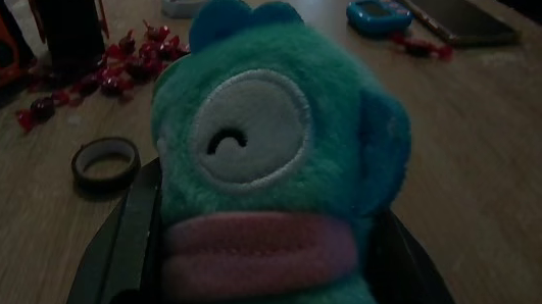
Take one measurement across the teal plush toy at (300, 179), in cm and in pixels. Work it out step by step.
Actual size ≈ 4.6 cm
Edges: (162, 179), (402, 179)
Apparent size = 402 - 162 = 240 px
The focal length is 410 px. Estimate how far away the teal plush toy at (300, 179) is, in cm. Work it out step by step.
Depth = focal length × actual size / apparent size = 410 × 4.6 / 240 = 7.9 cm
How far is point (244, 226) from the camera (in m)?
0.071
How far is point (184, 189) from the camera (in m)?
0.080
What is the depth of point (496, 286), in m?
0.202
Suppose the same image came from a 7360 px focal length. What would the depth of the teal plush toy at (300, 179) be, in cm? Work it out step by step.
Depth = focal length × actual size / apparent size = 7360 × 4.6 / 240 = 141.1 cm
